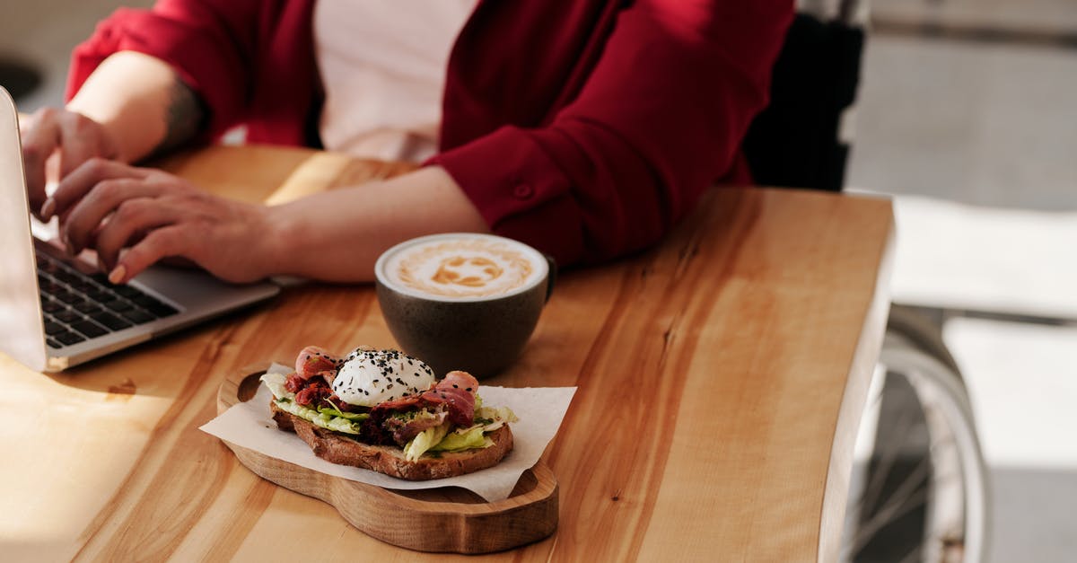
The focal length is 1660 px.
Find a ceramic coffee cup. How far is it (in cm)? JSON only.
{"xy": [463, 298], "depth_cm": 108.4}
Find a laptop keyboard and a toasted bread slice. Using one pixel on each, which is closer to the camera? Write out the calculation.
Laptop keyboard: at (90, 304), depth ≈ 119.4 cm
Toasted bread slice: at (394, 454), depth ≈ 96.9 cm
Depths: 96.9 < 119.4
Closer: toasted bread slice
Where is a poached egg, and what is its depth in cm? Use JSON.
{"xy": [380, 376], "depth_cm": 98.9}
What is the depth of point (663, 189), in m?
1.318
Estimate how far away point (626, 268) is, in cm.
131.5
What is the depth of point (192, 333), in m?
1.190
